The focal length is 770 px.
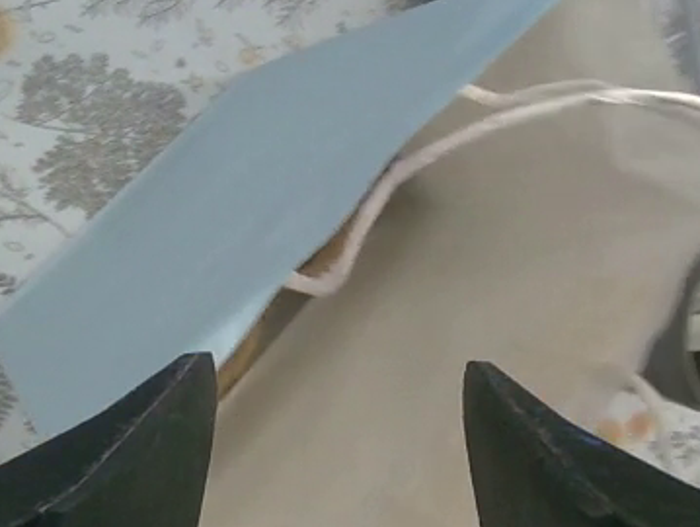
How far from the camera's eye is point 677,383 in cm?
45.0

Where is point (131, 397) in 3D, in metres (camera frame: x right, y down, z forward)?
(-0.034, 0.021, 0.119)

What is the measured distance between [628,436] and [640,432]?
16mm

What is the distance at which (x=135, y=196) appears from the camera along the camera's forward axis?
0.406 metres

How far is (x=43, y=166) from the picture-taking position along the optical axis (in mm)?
409

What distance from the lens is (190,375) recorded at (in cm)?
13.1

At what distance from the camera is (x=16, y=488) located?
8.1cm

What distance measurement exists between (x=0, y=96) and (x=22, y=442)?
18.5cm

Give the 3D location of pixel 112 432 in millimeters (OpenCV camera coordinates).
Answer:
(-32, 23, 101)

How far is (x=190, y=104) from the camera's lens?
0.445 m

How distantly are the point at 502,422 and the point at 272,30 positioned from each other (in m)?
0.396

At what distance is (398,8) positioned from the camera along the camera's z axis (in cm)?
50.7

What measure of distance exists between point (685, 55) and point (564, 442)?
628 millimetres

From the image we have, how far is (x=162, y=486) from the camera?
0.109m
